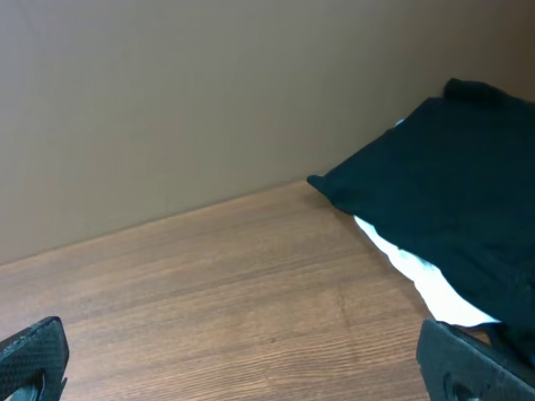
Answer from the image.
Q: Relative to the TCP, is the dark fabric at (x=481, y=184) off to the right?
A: Yes
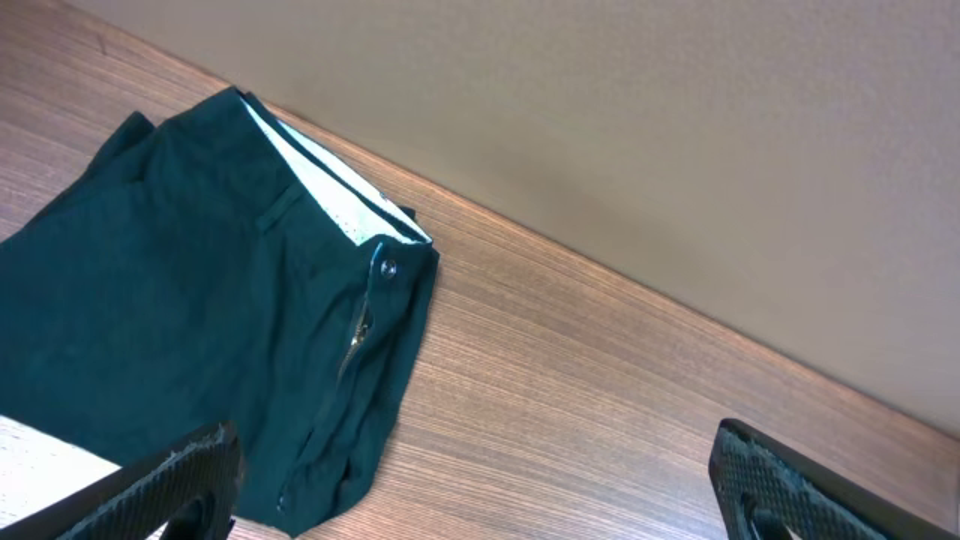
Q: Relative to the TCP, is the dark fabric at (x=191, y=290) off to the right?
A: No
